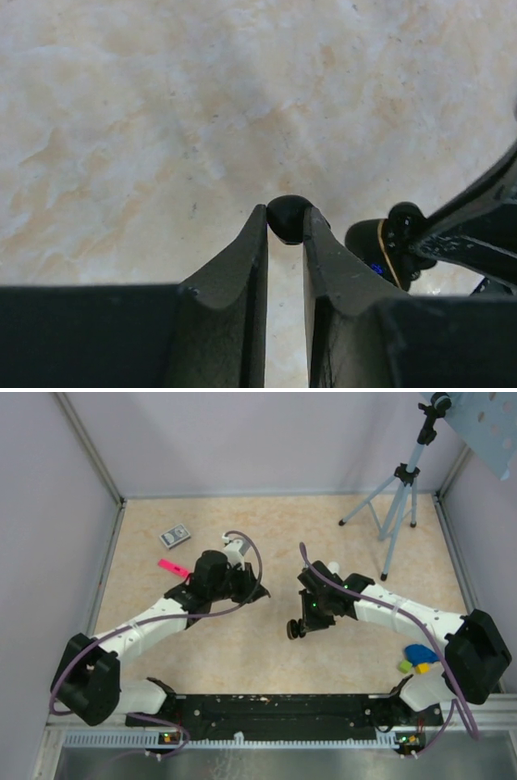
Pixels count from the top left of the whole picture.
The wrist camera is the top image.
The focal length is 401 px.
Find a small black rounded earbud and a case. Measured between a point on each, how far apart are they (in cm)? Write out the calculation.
Small black rounded earbud: pixel (288, 217), depth ~ 14.5 cm
Case: pixel (380, 244), depth ~ 23.4 cm
Offset in the image plane ~ 6.1 cm
Depth offset = 23.4 - 14.5 = 8.9 cm
Total distance = sqrt(offset in the image plane**2 + depth offset**2) = sqrt(6.1**2 + 8.9**2) = 10.8 cm
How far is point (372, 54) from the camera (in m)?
0.356
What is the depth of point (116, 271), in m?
0.241
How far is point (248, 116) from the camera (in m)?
0.291
